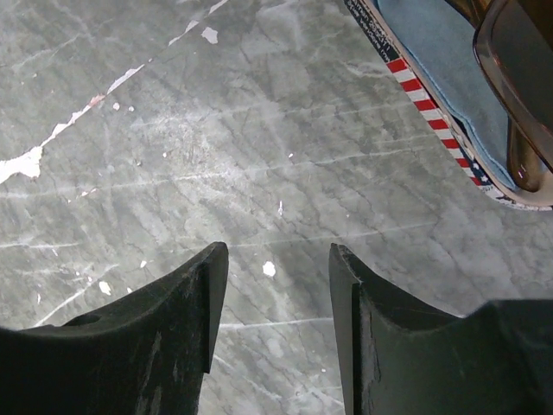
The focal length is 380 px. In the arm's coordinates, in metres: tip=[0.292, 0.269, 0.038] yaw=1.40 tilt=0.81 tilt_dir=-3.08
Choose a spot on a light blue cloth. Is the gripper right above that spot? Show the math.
Light blue cloth: pixel (429, 26)
Going straight down, the gripper lands at: (295, 240)
Offset right in the picture ~ 0.055 m
Offset up in the picture ~ 0.082 m
Picture right, in the arm's axes = (cos(yaw), sin(yaw)) = (cos(1.40), sin(1.40)) = (0.170, 0.985)
Picture up, in the arm's axes = (-sin(yaw), cos(yaw)) = (-0.985, 0.170)
Move = offset right * picture right + offset up * picture up = 0.055 * (0.170, 0.985) + 0.082 * (-0.985, 0.170) = (-0.071, 0.068) m
New position = tip + move = (0.292, 0.269) + (-0.071, 0.068) = (0.221, 0.337) m
Distance to move = sqrt((-0.071)**2 + 0.068**2) = 0.098 m
Lined up (within 0.02 m)? 0.098 >= 0.02, so no
